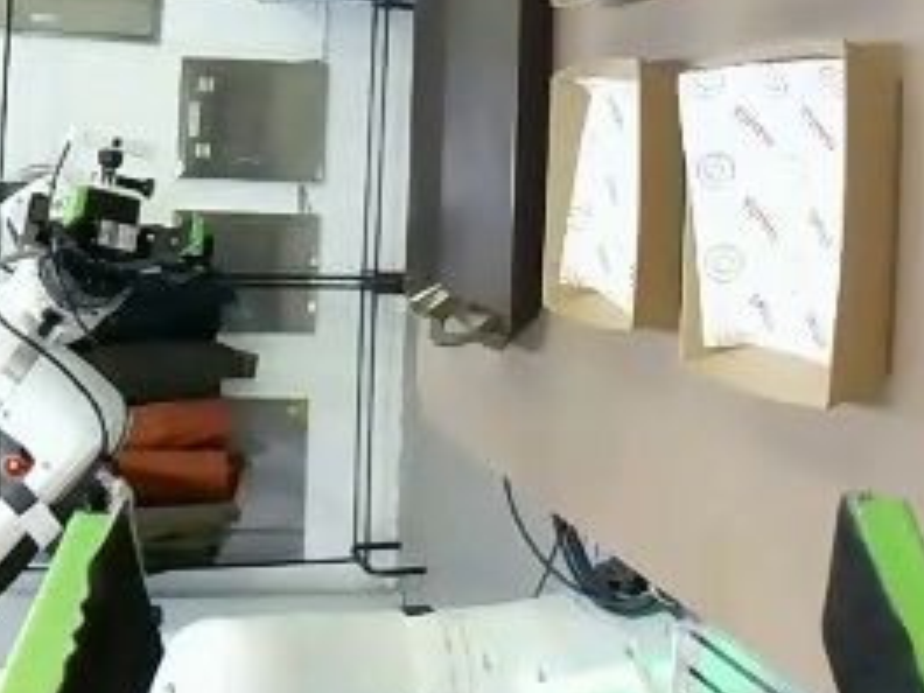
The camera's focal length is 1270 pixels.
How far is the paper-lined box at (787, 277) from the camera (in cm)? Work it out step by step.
True size ≈ 14.8 cm
Endpoints: (787, 50), (787, 400)
Apparent size = 400 - 50 = 350 px
Depth = focal length * true size / apparent size = 1270 * 14.8 / 350 = 53.7 cm
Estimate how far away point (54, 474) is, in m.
1.026
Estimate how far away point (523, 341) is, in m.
0.897
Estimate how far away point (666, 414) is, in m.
0.671
